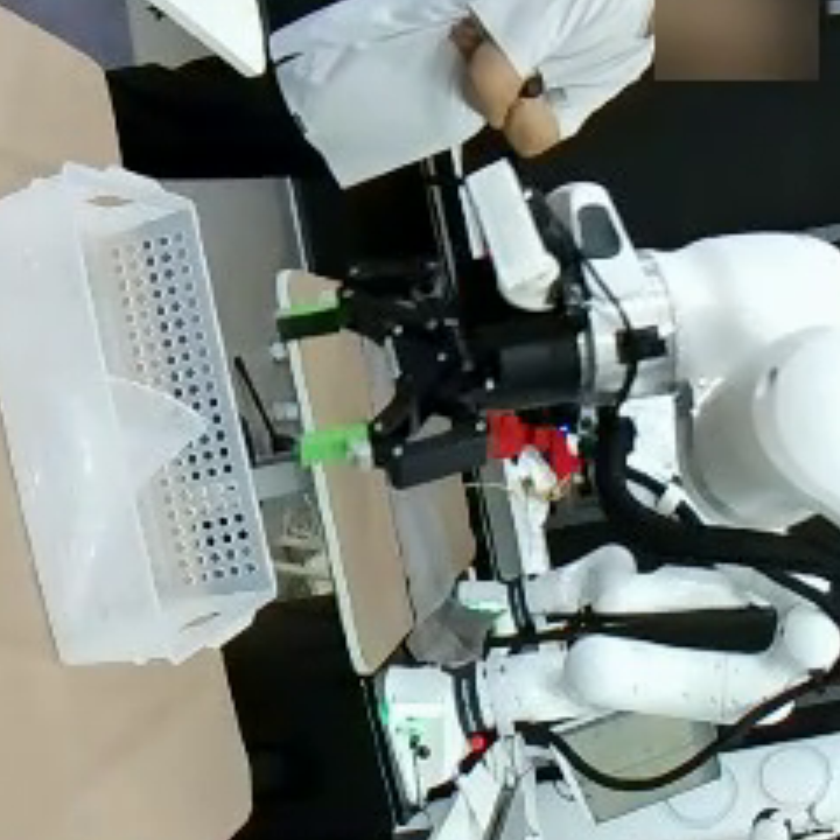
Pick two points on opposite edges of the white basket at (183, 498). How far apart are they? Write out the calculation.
Actual size: about 29.0 cm
Opposite edges: (67, 166), (172, 659)
Apparent size = sqrt((172 - 67)^2 + (659 - 166)^2) = 504 px
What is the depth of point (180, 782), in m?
0.818
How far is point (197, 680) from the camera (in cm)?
88.2
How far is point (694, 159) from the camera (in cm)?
460.5
